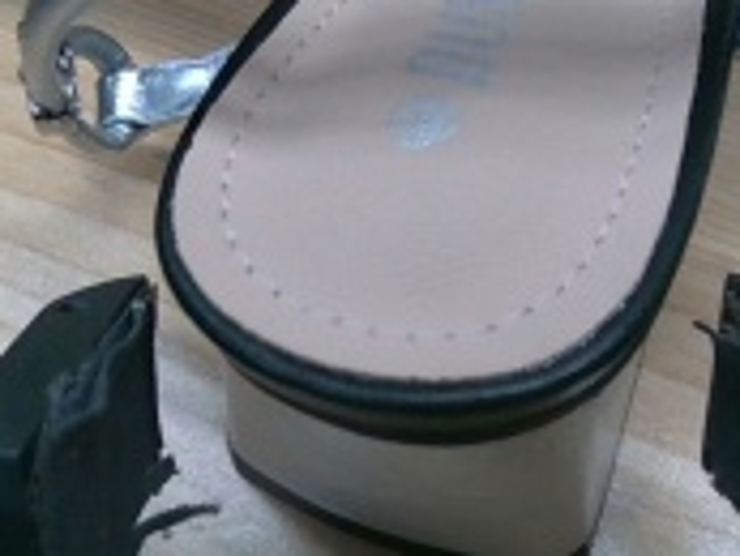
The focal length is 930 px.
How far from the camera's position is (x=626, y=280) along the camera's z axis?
0.085 metres

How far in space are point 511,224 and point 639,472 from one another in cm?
5.5

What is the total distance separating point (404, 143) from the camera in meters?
0.094

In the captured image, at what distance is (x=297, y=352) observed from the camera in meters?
0.081

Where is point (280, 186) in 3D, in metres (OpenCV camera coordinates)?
(-0.009, -0.009, 0.092)

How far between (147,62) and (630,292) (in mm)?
124

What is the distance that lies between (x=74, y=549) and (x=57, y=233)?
3.75 inches

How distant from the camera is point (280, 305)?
0.084m

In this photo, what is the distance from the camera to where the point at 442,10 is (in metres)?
0.106

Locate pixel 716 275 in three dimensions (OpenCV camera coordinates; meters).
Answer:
(0.053, 0.000, 0.142)

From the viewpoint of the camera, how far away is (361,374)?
80mm

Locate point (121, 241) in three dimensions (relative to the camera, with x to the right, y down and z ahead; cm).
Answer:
(-4.2, -0.6, 15.6)

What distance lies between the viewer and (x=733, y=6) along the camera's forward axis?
0.105m

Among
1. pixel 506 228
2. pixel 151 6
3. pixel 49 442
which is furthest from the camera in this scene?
pixel 151 6

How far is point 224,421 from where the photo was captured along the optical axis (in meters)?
0.135

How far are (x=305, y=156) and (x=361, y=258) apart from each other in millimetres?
14

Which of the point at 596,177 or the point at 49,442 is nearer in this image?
the point at 49,442

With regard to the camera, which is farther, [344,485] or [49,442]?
[344,485]

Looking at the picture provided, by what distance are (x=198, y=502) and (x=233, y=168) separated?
56 millimetres

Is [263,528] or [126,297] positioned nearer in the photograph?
[126,297]

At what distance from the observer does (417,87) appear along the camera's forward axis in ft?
0.323

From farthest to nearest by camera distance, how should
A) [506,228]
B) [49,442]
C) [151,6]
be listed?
[151,6] > [506,228] > [49,442]
